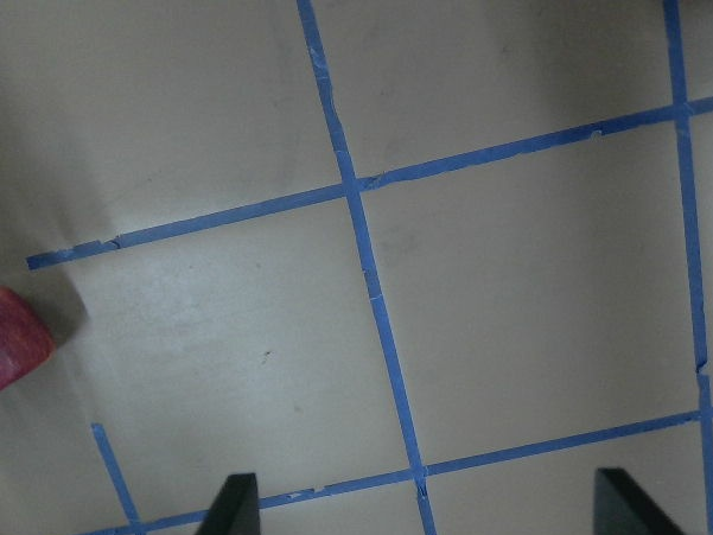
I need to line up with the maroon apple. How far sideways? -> It comes to 26.3 centimeters left.
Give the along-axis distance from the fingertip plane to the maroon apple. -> 22.9 centimeters from the fingertips.
